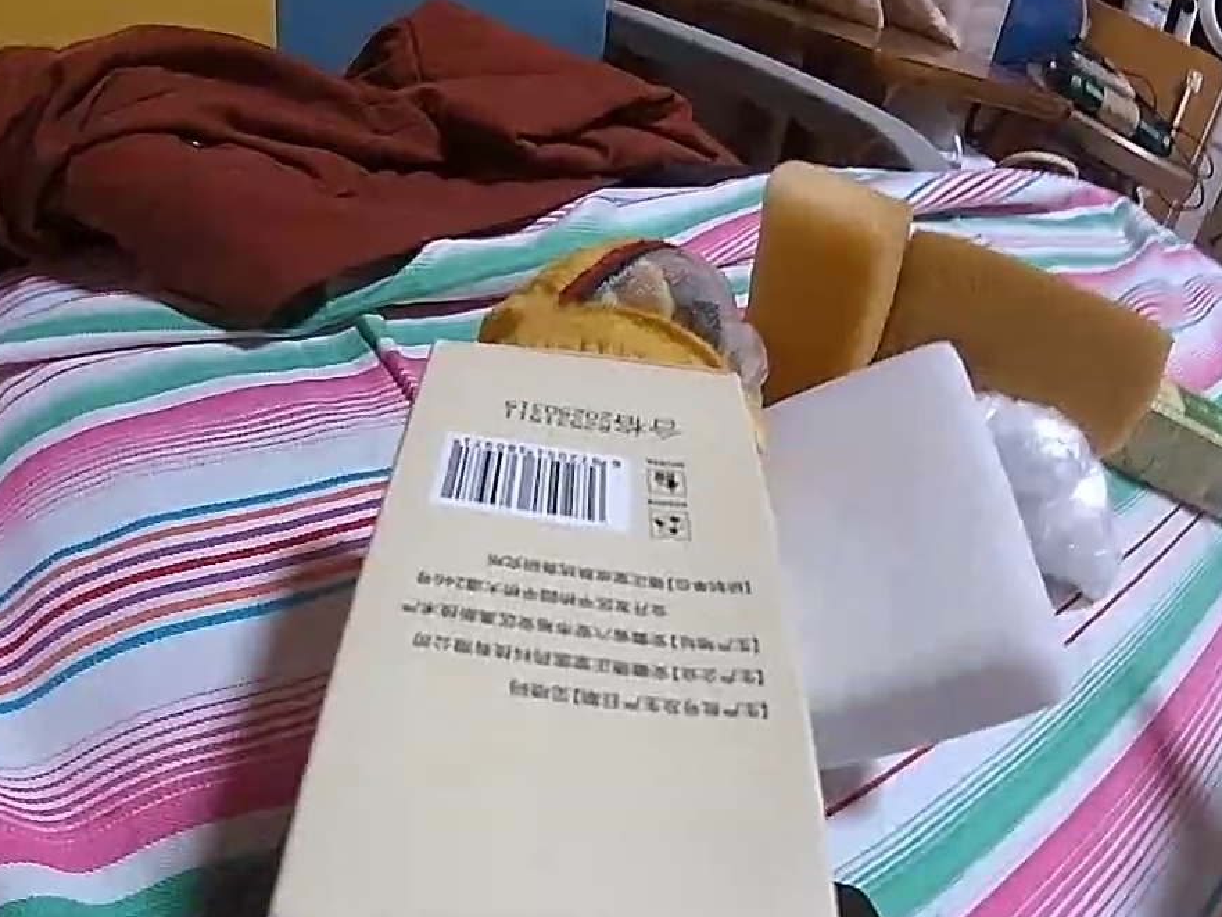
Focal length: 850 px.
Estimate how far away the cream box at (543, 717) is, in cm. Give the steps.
Actual size ~ 4.9 cm
Opposite edges: (325, 690), (817, 751)
Size in pixels = sqrt((817 - 325)**2 + (751 - 690)**2) = 496 px
Depth = focal length * actual size / size in pixels = 850 * 4.9 / 496 = 8.4 cm
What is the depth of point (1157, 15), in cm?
137.3
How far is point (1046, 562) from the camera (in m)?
0.183
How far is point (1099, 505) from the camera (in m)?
0.180
